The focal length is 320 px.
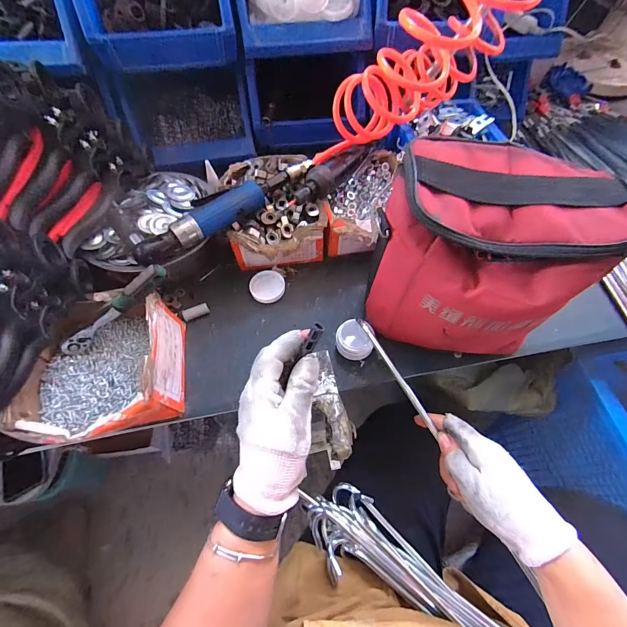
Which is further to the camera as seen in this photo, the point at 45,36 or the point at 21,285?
the point at 45,36

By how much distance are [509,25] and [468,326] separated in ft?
1.73

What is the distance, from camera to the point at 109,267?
0.40 m

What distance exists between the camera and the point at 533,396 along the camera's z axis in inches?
20.76

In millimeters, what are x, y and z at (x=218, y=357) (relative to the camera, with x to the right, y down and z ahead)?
(-121, 56, 424)

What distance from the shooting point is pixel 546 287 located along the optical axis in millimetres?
270

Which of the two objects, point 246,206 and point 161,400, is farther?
point 246,206

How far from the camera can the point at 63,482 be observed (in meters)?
0.69

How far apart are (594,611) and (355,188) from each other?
0.51 metres

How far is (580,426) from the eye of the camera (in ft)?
1.66

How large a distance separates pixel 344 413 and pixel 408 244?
0.626ft

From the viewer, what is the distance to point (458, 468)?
0.30 metres

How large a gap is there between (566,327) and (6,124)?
679 mm

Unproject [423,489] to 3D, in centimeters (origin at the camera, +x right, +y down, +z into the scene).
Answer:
(15.1, 23.8, 43.8)

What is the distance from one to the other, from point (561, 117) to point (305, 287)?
591 mm

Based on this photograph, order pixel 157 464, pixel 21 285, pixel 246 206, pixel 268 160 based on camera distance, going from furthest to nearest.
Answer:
pixel 157 464
pixel 268 160
pixel 246 206
pixel 21 285

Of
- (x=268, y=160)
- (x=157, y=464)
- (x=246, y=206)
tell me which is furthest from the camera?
(x=157, y=464)

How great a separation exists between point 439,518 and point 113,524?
76.9cm

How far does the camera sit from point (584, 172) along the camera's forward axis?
274 millimetres

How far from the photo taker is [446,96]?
0.45 m

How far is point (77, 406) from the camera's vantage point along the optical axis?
0.36 m

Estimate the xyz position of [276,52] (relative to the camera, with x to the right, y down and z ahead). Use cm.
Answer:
(-5.2, -37.7, 45.9)
